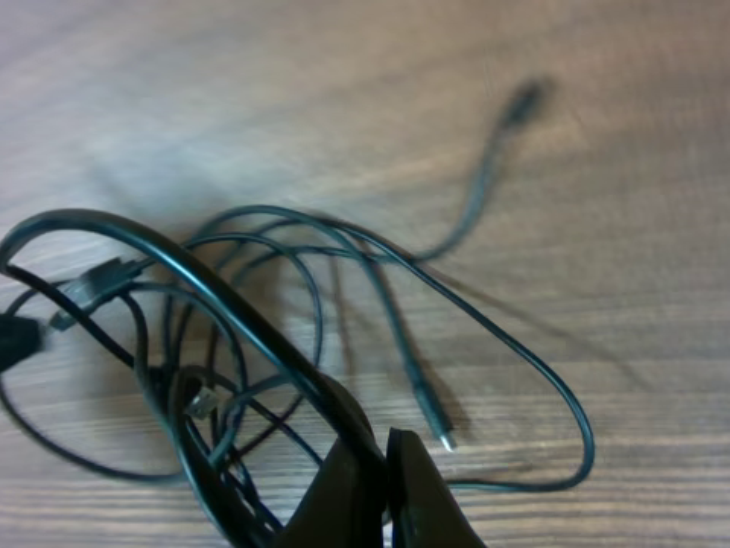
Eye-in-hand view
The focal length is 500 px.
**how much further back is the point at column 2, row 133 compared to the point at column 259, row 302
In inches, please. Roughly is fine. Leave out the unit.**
3

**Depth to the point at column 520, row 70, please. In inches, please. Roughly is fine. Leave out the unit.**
8

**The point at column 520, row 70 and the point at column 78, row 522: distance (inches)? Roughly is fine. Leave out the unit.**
13

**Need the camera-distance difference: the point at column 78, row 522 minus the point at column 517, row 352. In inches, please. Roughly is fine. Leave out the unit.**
3

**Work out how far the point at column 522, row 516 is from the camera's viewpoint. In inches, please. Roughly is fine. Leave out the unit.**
8

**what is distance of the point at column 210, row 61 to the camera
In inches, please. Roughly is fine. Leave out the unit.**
11

